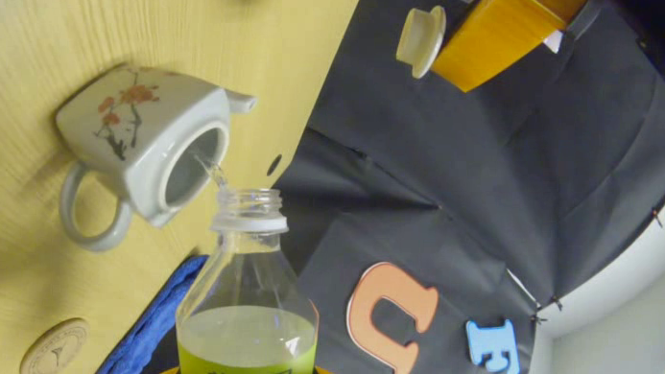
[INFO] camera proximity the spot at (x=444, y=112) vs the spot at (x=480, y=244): the spot at (x=444, y=112)
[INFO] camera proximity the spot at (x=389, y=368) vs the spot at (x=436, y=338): the spot at (x=389, y=368)
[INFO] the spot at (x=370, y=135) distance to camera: 1.056 m
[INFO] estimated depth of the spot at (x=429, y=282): 0.933 m
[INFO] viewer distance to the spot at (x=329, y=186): 0.996 m
